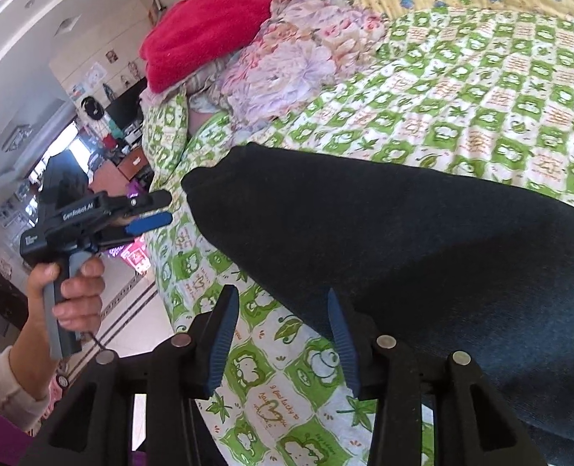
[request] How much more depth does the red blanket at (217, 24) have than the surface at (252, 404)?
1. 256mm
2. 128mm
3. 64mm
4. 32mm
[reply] 1
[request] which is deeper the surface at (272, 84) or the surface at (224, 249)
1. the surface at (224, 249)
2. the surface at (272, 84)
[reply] 2
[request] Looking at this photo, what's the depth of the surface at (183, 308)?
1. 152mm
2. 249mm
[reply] 2
